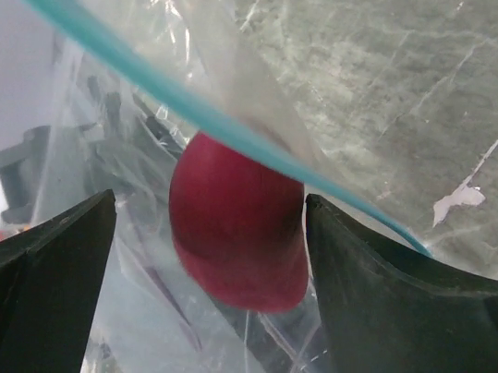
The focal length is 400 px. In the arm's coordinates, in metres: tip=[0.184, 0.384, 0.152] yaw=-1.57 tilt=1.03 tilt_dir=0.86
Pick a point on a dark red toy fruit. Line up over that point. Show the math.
Dark red toy fruit: at (236, 201)
Where the gripper would land: (207, 199)
Error right in the image ~ 0.015 m
Error up in the image ~ 0.005 m
Image right, in the arm's axes = (cos(yaw), sin(yaw)) = (cos(-1.57), sin(-1.57)) = (0.001, -1.000)
Image up, in the arm's axes = (-sin(yaw), cos(yaw)) = (1.000, 0.001)
Move = error right * image right + error up * image up = 0.015 * (0.001, -1.000) + 0.005 * (1.000, 0.001) = (0.005, -0.015) m
Goal = tip + move = (0.184, 0.384) + (0.005, -0.015) = (0.189, 0.369) m
Distance to move = sqrt(0.005**2 + (-0.015)**2) = 0.016 m
Lined up already (within 0.02 m)? 0.016 < 0.02, so yes
